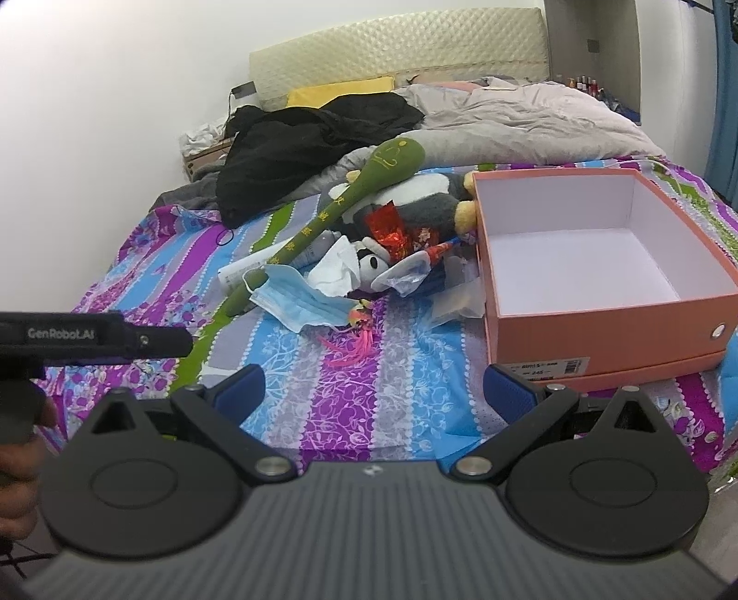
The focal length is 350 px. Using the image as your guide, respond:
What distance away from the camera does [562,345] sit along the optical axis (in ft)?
0.875

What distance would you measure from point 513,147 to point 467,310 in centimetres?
52.3

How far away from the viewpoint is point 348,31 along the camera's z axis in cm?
160.3

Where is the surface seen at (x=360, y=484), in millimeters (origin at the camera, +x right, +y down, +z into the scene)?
(-2, 36, 56)

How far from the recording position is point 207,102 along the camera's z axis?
6.137ft

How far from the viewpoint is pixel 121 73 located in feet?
3.862

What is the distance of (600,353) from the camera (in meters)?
0.264

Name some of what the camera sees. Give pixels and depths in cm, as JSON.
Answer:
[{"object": "orange box", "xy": [600, 323], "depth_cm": 24.5}]

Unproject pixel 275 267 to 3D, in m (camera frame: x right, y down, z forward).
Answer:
(-0.151, -0.031, 0.511)

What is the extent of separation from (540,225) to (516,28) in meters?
1.763

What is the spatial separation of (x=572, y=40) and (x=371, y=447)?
234.5 cm

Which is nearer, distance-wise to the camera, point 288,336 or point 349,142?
point 288,336

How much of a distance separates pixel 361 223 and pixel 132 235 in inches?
32.64

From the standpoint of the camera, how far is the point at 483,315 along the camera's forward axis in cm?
38.7

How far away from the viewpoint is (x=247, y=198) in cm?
78.7

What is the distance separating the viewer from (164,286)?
26.21 inches

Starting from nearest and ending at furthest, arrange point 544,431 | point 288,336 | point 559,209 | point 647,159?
point 544,431, point 288,336, point 559,209, point 647,159
